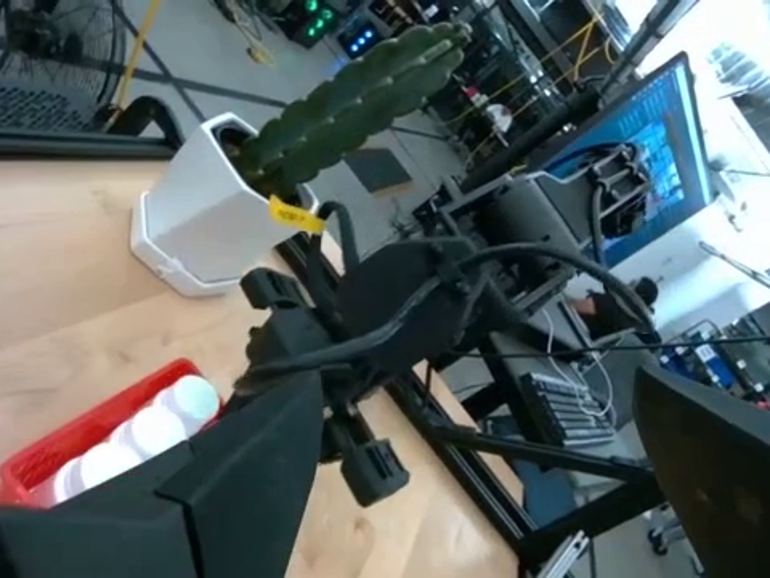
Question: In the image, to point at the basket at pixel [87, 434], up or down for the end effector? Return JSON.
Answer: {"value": "down"}

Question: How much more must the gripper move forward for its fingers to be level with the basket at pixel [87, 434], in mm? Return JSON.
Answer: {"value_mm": 163}

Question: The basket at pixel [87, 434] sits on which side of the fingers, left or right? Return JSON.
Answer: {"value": "left"}

